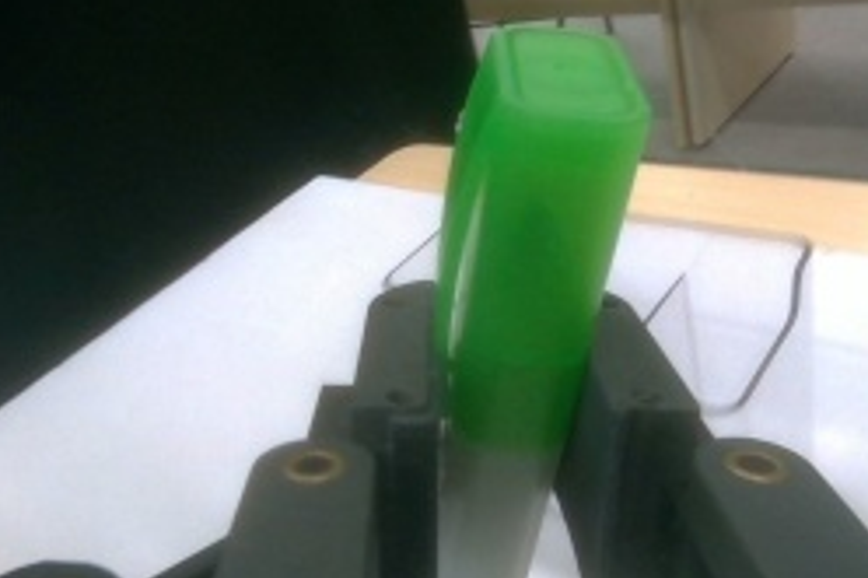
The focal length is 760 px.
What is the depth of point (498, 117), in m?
0.071
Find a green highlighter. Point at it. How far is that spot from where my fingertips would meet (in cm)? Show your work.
Where the fingertips would meet: at (485, 335), depth ~ 11.2 cm
Green highlighter: at (554, 131), depth ~ 6.9 cm
Forward = object depth - fingertip depth = 6.9 - 11.2 = -4.3 cm
Right of the fingertips ~ 0.3 cm
Down from the fingertips ~ -2.1 cm
Distance = sqrt(forward**2 + right**2 + down**2) = sqrt((-4.3)**2 + 0.3**2 + (-2.1)**2) = 4.8 cm
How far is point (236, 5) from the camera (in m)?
1.153
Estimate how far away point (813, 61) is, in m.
2.020
